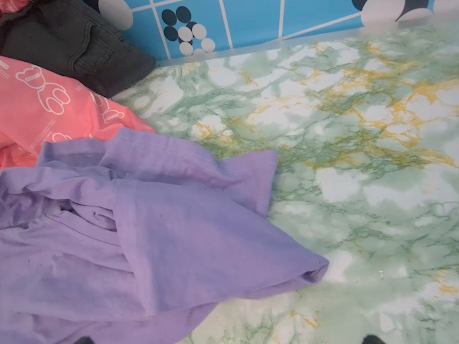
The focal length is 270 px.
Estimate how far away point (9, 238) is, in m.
0.309
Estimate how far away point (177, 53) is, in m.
0.492
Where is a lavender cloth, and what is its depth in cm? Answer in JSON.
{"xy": [114, 239], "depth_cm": 29.5}
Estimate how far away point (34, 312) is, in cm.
28.8
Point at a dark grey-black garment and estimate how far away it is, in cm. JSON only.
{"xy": [57, 34], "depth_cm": 40.6}
